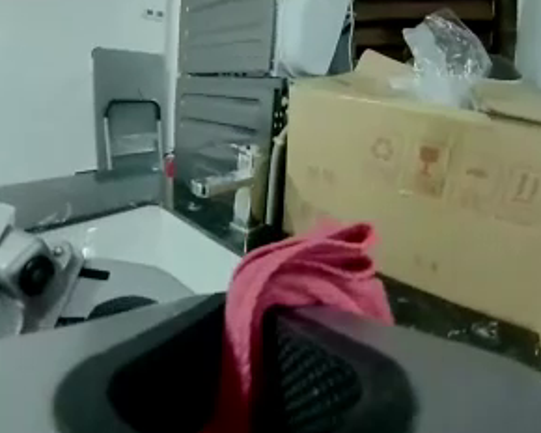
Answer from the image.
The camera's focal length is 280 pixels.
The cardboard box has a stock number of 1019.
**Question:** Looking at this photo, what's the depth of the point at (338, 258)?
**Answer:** 4.6 in

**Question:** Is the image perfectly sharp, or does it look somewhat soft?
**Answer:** It looks somewhat soft and blurry.

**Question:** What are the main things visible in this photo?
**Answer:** A cardboard box, a pink cloth, a faucet, a white sink, clear plastic wrap and parts of a robot or gripper are in view.

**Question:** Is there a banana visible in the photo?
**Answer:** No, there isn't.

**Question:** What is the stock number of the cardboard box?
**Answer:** 1019

